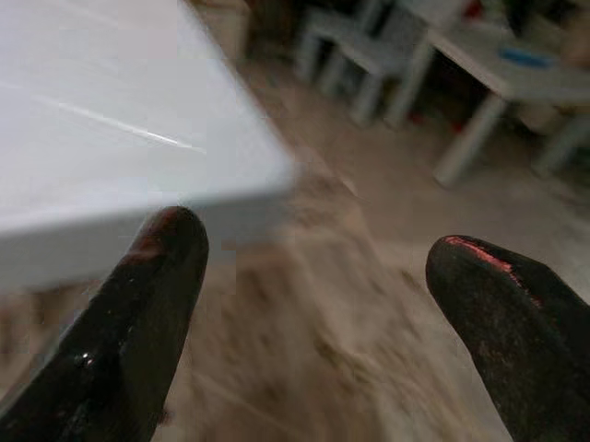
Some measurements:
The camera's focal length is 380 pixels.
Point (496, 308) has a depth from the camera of 7.5 cm.
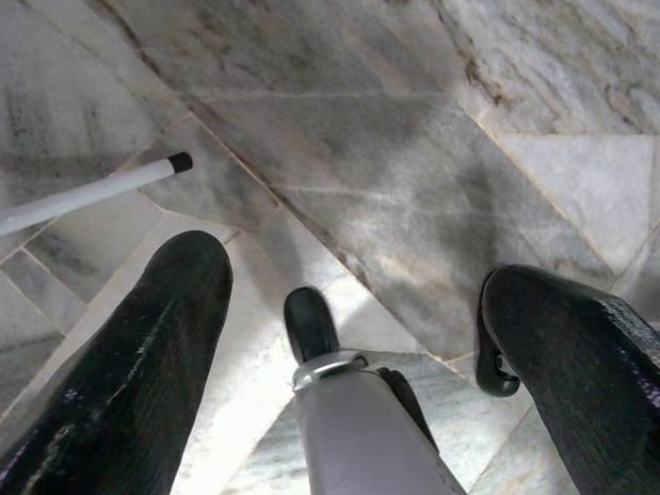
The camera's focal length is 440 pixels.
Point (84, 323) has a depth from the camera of 61.7 cm.
